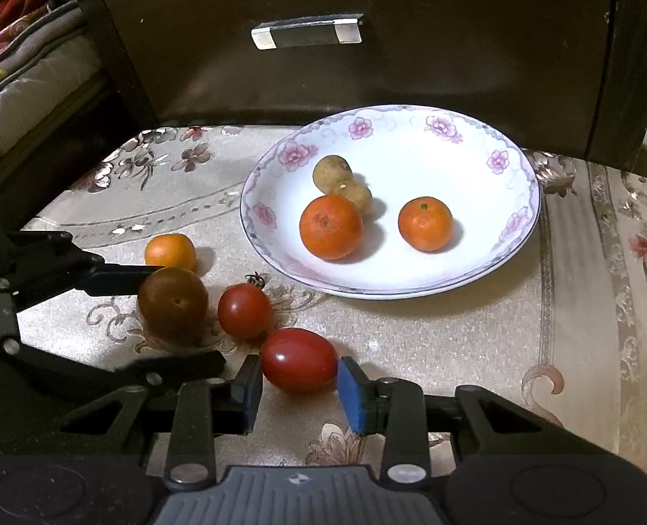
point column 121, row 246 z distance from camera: 27 cm
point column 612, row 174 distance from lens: 22 cm
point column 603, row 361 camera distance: 14 cm
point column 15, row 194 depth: 30 cm
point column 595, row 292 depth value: 17 cm
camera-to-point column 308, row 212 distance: 20 cm
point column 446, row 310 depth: 18 cm
